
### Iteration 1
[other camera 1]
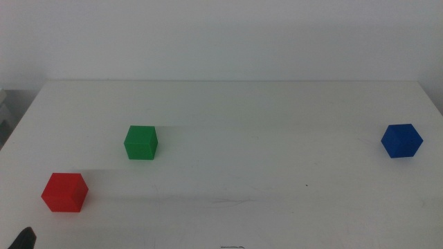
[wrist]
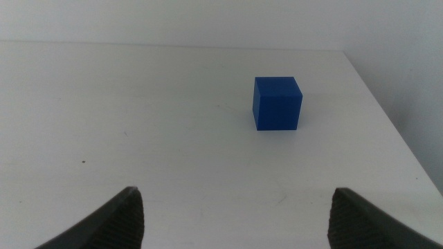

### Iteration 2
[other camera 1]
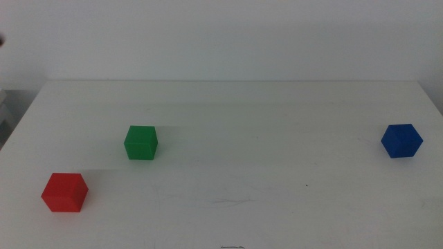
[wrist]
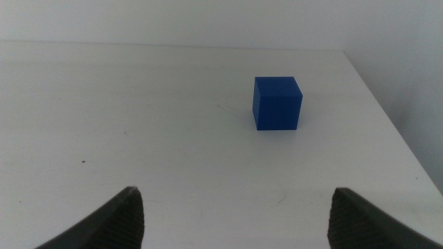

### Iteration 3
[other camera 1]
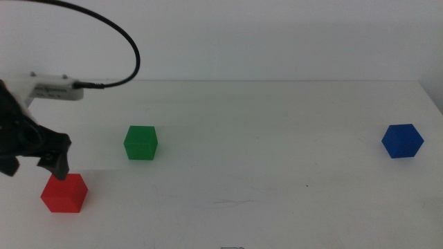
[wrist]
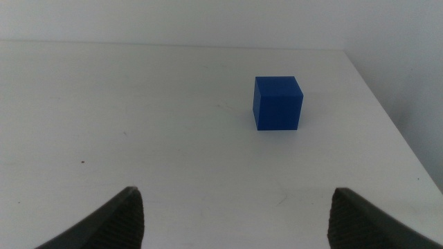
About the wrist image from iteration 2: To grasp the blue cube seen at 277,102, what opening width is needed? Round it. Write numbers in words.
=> Six centimetres
